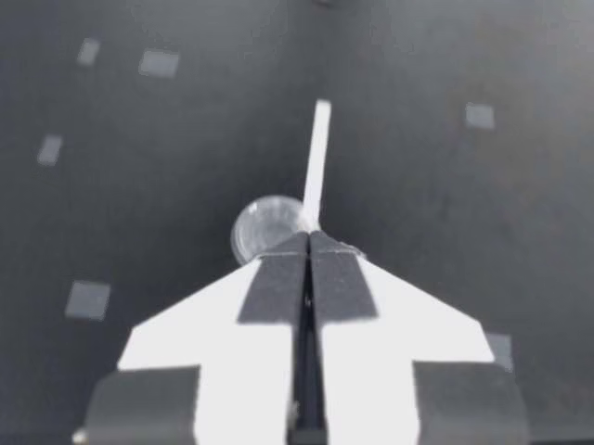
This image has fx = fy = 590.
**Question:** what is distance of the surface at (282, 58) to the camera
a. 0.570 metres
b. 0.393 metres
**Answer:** b

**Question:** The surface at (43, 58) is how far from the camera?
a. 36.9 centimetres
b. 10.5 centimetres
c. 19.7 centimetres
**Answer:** a

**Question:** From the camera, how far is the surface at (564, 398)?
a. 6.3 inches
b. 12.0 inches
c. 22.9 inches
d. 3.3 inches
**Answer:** b

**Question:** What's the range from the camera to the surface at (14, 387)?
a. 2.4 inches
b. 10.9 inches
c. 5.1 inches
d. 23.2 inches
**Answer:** b

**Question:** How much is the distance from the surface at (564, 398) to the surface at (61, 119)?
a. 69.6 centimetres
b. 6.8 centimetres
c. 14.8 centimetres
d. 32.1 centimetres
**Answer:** d

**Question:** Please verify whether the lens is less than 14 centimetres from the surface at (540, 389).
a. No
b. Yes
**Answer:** a

